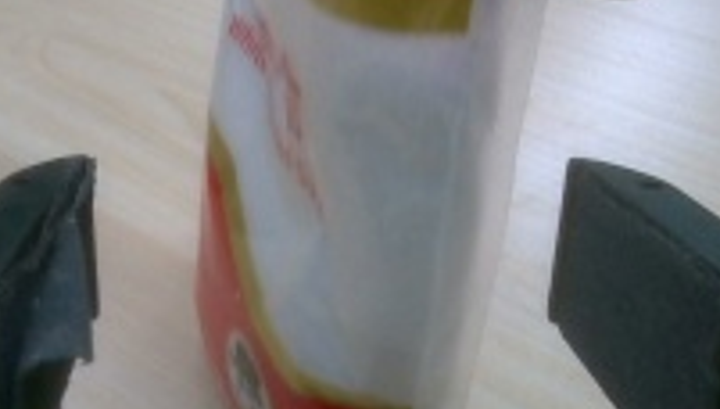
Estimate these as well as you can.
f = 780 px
Operator: Ranking the surface at [180, 364] and the surface at [184, 202] by distance from the camera, which comes out farther?
[A] the surface at [184, 202]
[B] the surface at [180, 364]
Robot: A
Operator: Estimate, in the real 3D scene, the distance from the surface at [87, 134] to the surface at [180, 364].
[A] 2.4 in
[B] 4.6 in
Robot: B
Operator: What's the z-distance of the surface at [603, 62] from the camera?
[A] 24.2 in
[B] 41.7 in
[C] 71.9 in
[D] 14.0 in
Robot: D
Operator: Which is more close to camera, the surface at [585, 278] or the surface at [112, 306]?
[A] the surface at [585, 278]
[B] the surface at [112, 306]
Robot: A
Operator: What distance separates the surface at [650, 392] from the camera?
[A] 3.5 in
[B] 6.9 in
Robot: A
